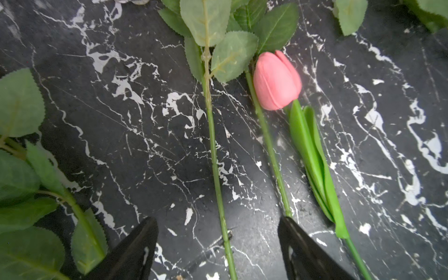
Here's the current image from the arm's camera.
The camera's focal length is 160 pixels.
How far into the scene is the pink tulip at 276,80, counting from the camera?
0.123 m
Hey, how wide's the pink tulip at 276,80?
0.036 m
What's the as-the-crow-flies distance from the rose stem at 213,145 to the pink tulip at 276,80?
0.075 m
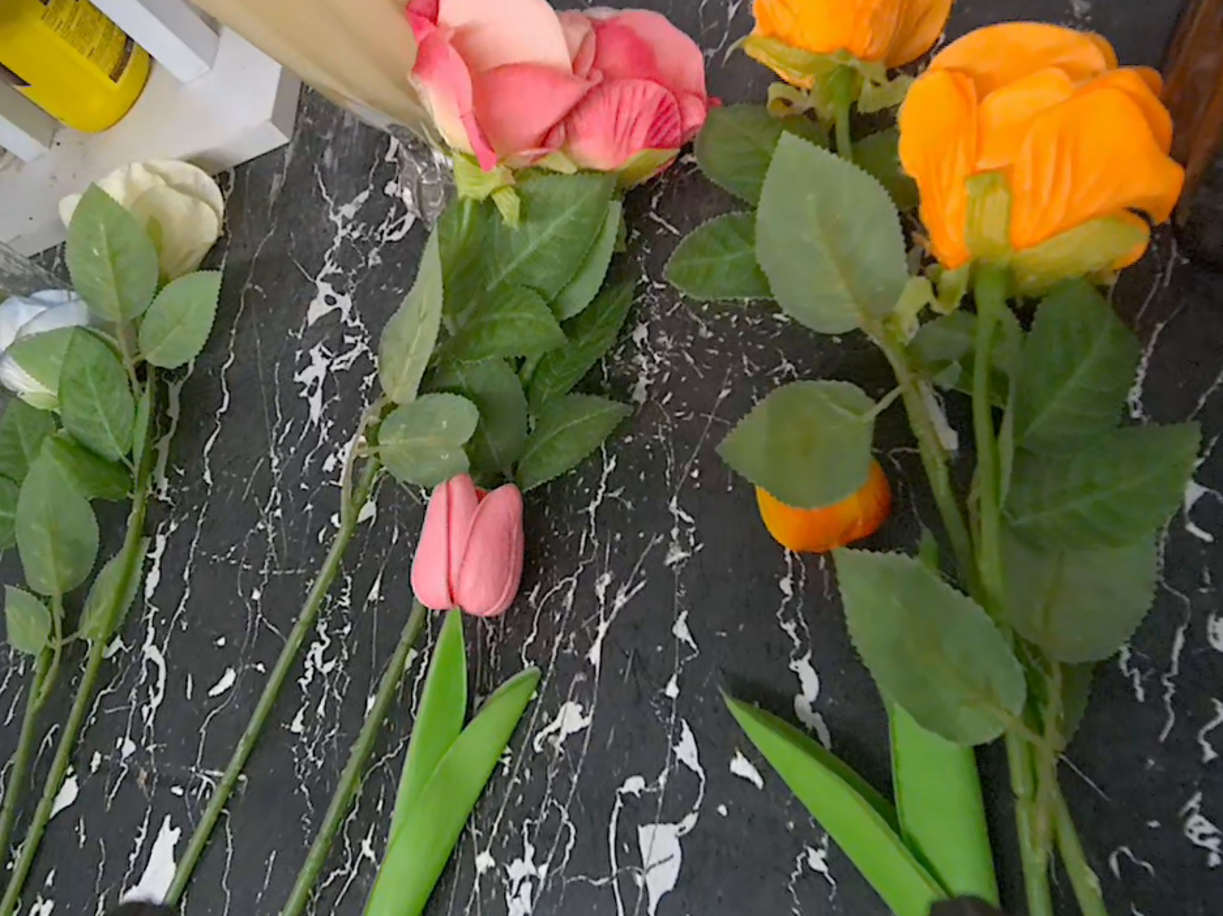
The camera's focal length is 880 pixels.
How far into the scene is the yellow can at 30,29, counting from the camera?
0.503 m
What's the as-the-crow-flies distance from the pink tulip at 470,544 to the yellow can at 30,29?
0.428 m
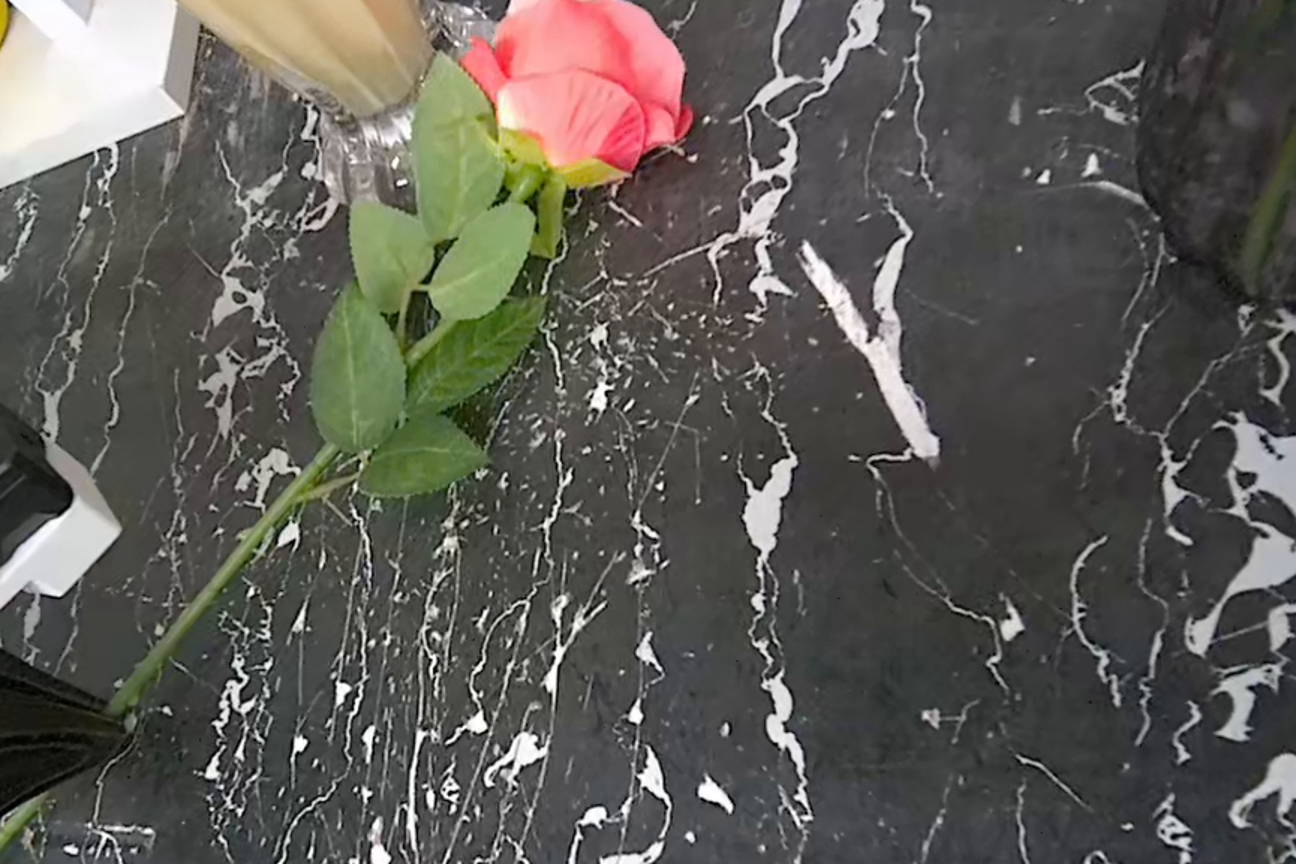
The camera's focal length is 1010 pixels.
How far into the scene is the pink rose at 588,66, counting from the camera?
0.326 m
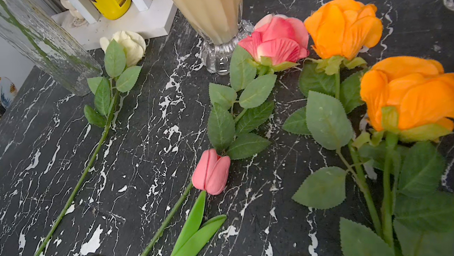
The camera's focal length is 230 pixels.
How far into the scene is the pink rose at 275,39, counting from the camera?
0.271 m
